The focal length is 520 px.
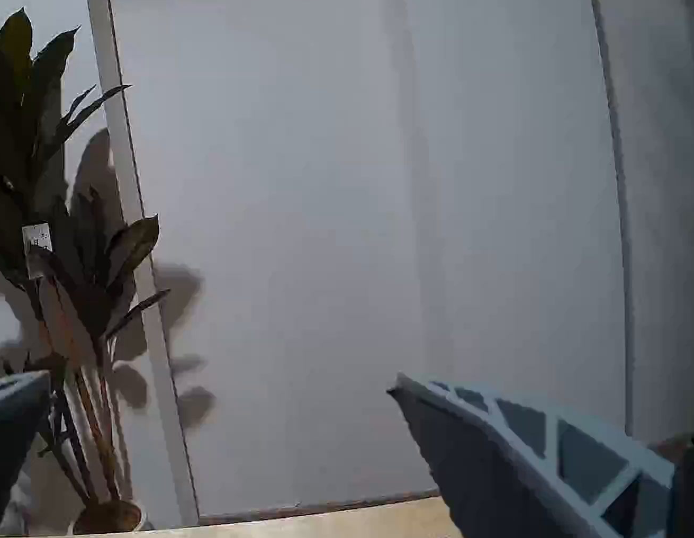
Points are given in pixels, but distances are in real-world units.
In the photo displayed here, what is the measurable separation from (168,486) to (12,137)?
104.7cm

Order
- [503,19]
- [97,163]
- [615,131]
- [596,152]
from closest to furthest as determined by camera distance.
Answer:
[97,163]
[503,19]
[596,152]
[615,131]

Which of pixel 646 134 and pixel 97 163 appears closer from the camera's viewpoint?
pixel 97 163

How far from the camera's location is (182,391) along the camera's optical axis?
5.144 feet

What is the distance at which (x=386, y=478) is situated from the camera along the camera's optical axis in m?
1.68

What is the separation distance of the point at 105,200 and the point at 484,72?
102.8 centimetres

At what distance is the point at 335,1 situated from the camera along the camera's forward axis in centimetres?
141.2

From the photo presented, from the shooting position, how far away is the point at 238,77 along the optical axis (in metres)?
1.42

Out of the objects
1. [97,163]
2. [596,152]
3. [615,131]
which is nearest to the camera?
[97,163]

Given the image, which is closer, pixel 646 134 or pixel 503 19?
pixel 503 19

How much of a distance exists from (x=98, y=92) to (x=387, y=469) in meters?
1.41

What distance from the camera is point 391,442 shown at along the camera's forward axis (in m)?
1.66

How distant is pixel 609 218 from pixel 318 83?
0.86 m

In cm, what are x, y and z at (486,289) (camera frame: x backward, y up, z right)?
(-142.2, -5.5, 37.0)

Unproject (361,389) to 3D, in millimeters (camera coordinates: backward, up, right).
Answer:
(-1618, -370, 53)

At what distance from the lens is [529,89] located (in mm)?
1345

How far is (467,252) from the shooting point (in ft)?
4.59

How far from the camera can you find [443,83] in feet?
4.32

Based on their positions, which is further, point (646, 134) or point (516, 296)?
point (646, 134)

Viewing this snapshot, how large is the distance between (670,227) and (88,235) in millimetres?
1718

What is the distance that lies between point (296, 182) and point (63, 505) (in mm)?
1184

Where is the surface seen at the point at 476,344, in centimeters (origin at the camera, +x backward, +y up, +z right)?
(-144.5, -20.1, 34.8)

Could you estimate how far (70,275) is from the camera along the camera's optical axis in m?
1.15
